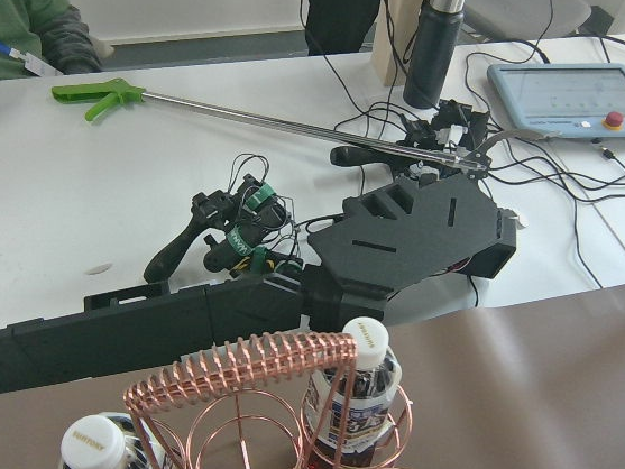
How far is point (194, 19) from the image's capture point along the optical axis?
228.4cm

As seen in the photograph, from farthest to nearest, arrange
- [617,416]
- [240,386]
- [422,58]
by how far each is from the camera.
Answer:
[422,58] → [617,416] → [240,386]

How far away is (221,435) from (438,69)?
0.736 metres

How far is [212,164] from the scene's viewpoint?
88.1cm

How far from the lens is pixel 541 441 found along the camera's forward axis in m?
0.511

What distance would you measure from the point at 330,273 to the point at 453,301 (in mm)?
227

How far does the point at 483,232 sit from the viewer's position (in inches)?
25.32

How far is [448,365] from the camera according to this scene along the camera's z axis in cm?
55.6

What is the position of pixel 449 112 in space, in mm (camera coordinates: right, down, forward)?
(220, -195, 840)

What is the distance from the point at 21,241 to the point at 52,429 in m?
0.361

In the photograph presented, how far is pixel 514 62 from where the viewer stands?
1119 mm

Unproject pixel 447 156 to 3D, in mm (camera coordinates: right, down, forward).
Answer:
(213, -124, 829)

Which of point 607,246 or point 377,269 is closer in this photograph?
point 377,269

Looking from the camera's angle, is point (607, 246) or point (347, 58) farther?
point (347, 58)

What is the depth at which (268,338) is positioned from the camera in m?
0.216

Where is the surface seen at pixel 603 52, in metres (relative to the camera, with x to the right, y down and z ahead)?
(0.650, -0.408, 1.167)

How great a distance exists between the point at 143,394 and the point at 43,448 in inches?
14.51

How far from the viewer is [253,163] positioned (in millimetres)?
888

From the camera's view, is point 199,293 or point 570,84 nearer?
point 199,293

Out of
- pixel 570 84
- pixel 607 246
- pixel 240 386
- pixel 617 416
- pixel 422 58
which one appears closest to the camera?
pixel 240 386

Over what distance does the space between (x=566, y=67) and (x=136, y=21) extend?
178.3 centimetres

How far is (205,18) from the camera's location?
2298 mm

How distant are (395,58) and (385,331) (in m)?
0.752
